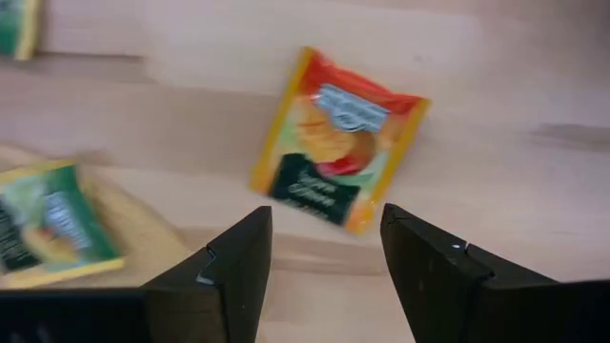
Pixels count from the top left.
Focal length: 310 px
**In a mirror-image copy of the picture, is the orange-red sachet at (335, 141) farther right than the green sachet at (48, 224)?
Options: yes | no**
no

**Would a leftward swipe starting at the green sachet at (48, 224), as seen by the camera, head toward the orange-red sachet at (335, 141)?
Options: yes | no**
no

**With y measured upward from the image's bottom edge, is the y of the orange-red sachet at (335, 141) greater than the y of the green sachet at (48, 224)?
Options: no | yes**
yes

